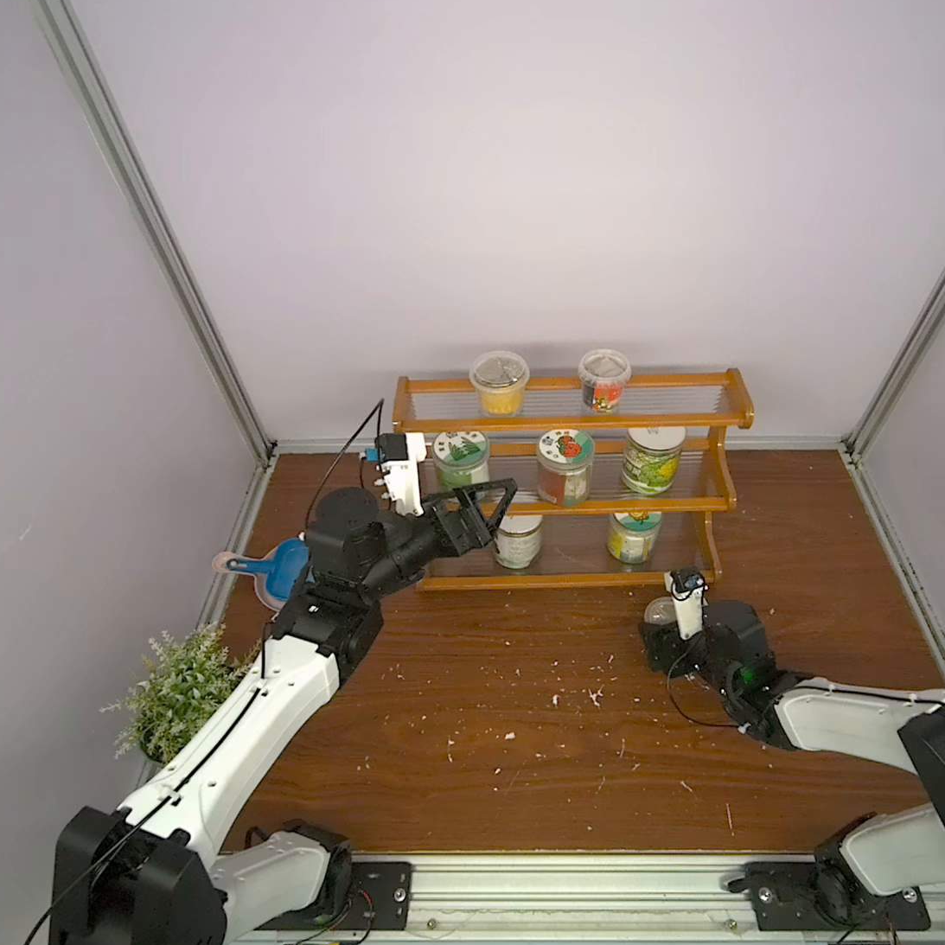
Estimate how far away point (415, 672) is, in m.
0.94
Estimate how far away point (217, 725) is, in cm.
48.0
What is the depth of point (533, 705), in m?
0.90
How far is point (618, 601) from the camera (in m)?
1.02
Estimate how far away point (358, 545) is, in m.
0.57
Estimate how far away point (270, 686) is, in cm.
51.1
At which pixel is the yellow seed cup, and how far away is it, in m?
(499, 376), 0.837 m
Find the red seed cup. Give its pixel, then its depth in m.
(603, 372), 0.841 m
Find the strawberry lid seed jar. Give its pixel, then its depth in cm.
(565, 455), 88.8 cm
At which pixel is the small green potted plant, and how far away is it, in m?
(179, 668), 0.757 m
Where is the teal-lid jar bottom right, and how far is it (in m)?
(632, 538), 0.994 m
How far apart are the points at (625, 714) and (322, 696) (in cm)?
49.0
